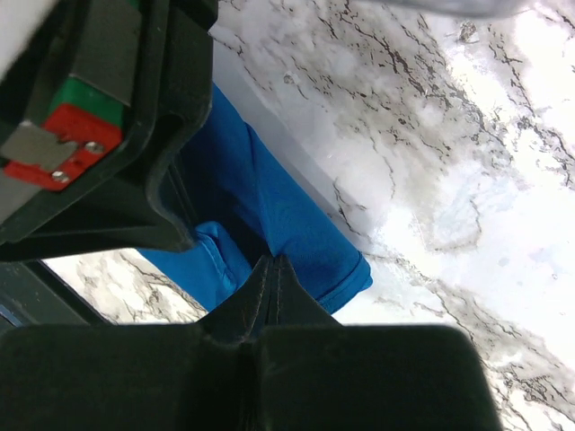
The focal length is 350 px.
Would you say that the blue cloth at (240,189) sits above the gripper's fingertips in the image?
Yes.
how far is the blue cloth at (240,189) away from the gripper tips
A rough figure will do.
The blue cloth at (240,189) is 4 centimeters away.
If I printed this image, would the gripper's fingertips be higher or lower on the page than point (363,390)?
The gripper's fingertips are higher in the image.
